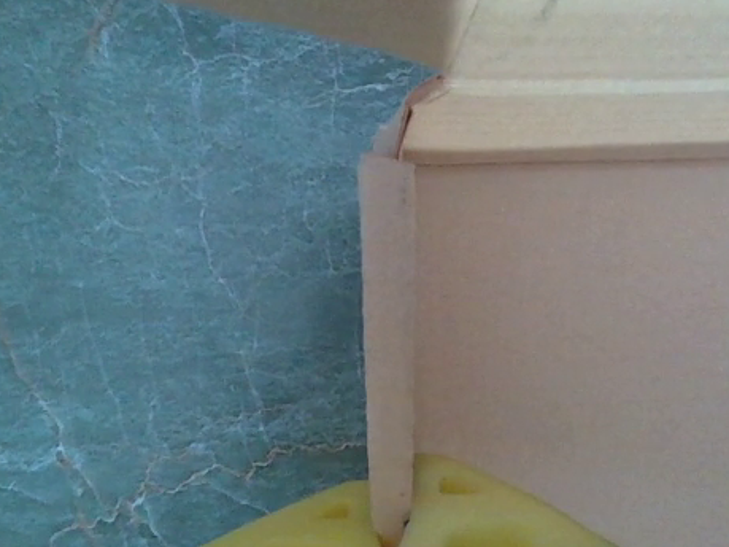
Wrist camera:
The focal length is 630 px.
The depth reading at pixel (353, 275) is 11.9 cm.
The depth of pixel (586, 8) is 10.3 cm.
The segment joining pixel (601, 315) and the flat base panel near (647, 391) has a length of 1.7 cm.
